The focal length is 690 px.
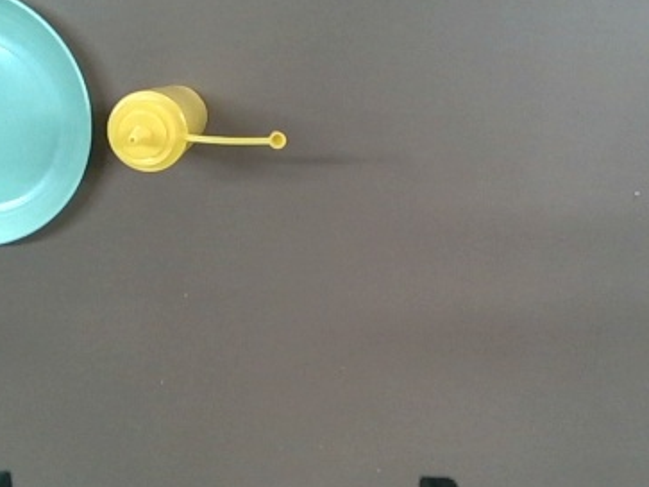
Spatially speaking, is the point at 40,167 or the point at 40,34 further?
the point at 40,167

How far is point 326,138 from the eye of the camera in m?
0.55

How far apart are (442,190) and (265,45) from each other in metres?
0.18

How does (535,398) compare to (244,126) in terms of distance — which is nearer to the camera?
(244,126)

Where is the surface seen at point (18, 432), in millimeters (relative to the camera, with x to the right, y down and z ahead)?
(-272, 168, 595)

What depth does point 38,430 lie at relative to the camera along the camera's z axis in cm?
59.6

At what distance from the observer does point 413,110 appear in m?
0.55

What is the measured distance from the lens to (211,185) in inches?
21.77

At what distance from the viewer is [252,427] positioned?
61.1 cm

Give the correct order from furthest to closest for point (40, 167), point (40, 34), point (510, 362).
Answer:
point (510, 362), point (40, 167), point (40, 34)

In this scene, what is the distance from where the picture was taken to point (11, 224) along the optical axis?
1.739 ft

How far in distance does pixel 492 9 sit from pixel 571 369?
0.31 metres

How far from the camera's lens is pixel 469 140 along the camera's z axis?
561 mm

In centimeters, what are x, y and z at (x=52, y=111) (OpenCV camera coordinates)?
(-21.1, -10.2, 52.1)

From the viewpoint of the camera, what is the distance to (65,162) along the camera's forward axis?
20.65 inches

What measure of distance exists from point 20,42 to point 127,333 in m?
0.25

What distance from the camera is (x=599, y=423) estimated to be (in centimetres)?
63.7

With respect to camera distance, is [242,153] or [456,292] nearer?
[242,153]

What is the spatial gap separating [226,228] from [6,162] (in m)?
0.18

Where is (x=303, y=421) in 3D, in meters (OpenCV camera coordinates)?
(-0.020, 0.157, 0.613)

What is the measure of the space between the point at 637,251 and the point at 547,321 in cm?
9.3

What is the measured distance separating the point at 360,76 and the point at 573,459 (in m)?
0.39

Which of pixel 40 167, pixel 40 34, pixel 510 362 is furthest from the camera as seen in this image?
pixel 510 362
